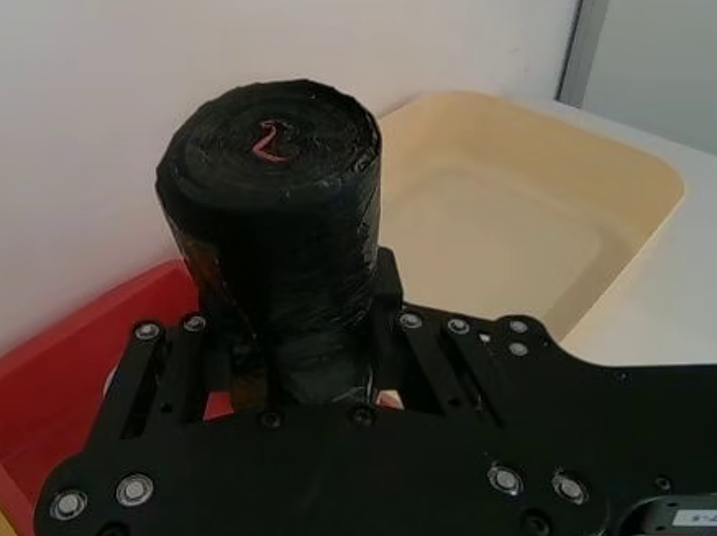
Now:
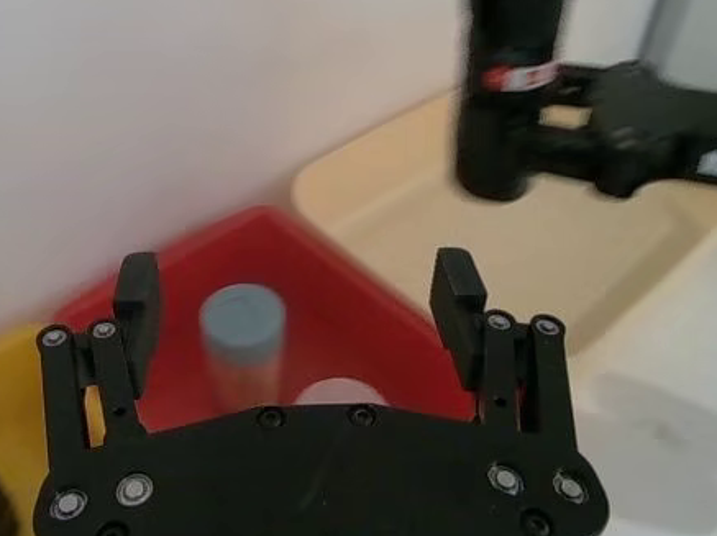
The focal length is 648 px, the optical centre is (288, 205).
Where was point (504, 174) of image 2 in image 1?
moved
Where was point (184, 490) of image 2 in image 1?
on the gripper
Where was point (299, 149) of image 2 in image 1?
hidden
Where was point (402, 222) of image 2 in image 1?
hidden
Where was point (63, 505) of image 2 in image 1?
on the gripper
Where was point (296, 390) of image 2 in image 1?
hidden
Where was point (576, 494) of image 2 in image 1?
on the gripper
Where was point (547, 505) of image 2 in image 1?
on the gripper
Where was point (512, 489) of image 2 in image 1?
on the gripper
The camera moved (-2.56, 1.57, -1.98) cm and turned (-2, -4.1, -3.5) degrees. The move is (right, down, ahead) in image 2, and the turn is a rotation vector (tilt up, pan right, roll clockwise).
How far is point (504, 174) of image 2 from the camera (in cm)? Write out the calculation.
In image 1: it moved, so can't triangulate
Estimated depth ≈ 28.8 cm
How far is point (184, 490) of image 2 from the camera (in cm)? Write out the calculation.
In image 1: it moves with the camera, so can't triangulate
Estimated depth ≈ 11.5 cm
